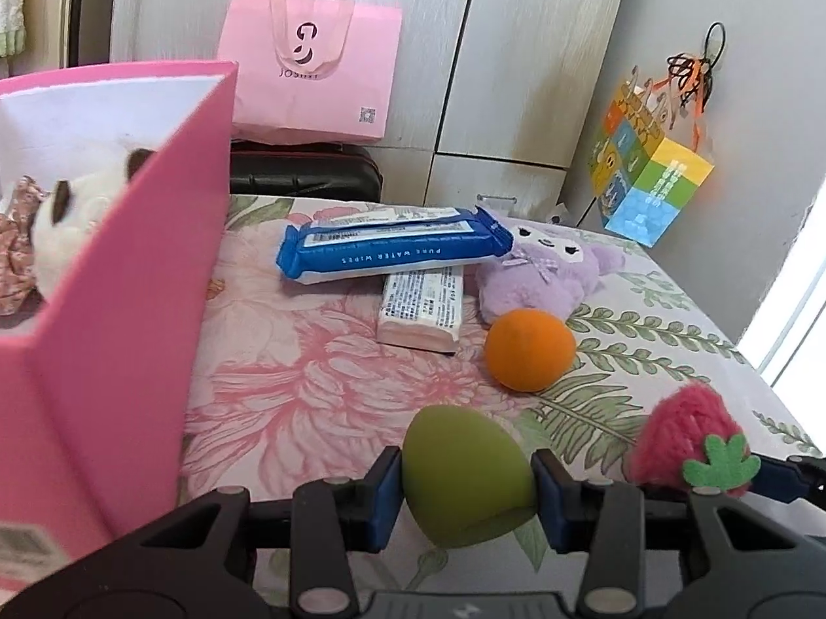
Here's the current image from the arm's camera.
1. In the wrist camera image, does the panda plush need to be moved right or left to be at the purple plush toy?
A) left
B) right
B
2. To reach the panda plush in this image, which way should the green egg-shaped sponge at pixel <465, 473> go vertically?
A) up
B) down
A
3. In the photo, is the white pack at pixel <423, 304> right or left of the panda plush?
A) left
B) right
B
